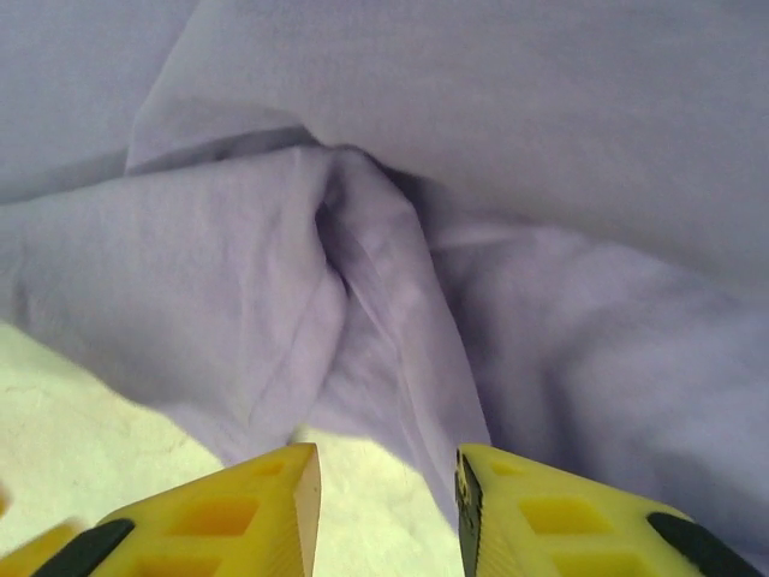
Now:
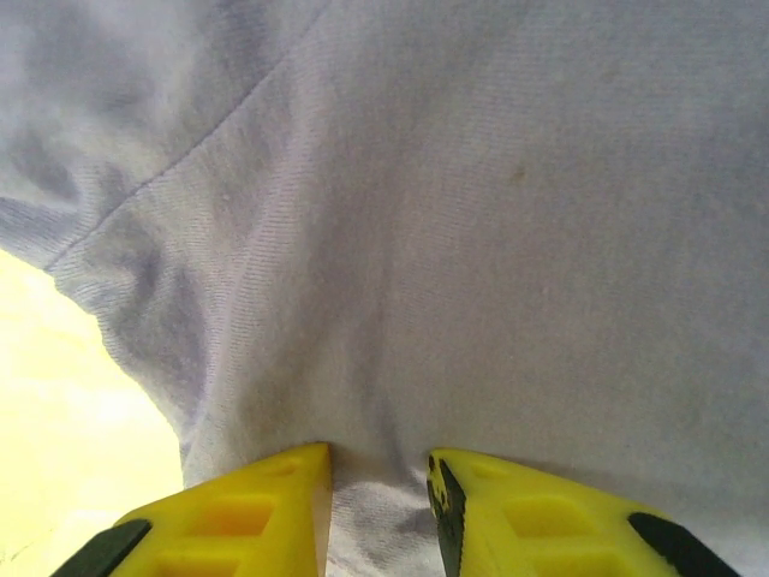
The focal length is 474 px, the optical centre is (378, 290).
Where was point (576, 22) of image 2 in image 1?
out of view
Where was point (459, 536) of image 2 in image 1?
on the gripper
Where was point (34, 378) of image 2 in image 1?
out of view
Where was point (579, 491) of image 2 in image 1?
on the gripper
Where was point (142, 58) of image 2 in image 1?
out of view
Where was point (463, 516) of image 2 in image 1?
on the gripper
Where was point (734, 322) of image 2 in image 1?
out of view
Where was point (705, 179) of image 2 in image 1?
out of view
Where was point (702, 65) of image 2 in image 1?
out of view
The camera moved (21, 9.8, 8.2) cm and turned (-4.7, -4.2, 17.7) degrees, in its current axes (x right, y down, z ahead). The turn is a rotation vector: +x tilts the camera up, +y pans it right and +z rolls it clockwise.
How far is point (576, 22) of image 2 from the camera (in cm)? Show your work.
In image 1: out of view, so can't triangulate
Depth ≈ 5.1 cm
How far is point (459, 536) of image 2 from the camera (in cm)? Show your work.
In image 1: it moves with the camera, so can't triangulate
Depth ≈ 7.7 cm
